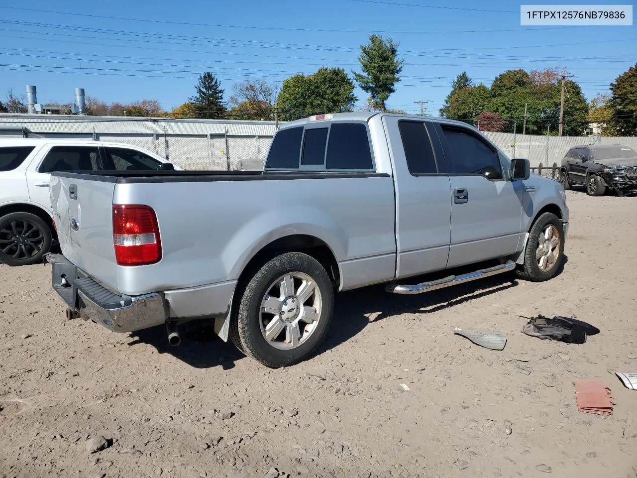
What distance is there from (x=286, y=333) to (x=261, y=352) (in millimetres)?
264

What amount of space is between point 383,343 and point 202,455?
199 centimetres

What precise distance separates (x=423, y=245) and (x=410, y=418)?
5.85 feet

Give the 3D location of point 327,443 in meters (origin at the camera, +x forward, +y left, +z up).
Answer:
(2.89, -0.05, -1.18)

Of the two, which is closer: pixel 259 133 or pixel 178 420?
pixel 178 420

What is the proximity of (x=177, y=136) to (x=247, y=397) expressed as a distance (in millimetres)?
35414

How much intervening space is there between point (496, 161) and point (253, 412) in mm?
3794

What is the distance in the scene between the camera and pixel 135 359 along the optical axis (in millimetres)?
3980

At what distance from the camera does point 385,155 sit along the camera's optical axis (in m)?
4.35

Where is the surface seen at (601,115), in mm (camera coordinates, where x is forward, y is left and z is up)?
(63094, -35660, 15560)

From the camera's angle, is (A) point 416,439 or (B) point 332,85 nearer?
(A) point 416,439

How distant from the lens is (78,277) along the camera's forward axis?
369 cm

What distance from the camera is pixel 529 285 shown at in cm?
605

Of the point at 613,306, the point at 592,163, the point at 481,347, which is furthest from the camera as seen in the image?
the point at 592,163

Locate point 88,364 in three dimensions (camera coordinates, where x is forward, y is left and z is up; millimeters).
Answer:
(3891, 1782, -975)

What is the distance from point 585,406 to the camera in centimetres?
324

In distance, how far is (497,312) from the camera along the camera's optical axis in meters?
5.07

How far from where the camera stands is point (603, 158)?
1755 centimetres

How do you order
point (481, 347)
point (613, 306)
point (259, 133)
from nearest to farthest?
point (481, 347), point (613, 306), point (259, 133)

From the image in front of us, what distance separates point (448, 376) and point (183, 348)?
7.07 ft

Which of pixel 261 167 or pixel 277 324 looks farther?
pixel 261 167

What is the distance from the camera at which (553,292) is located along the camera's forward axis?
575 cm

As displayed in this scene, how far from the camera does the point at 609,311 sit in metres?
5.11
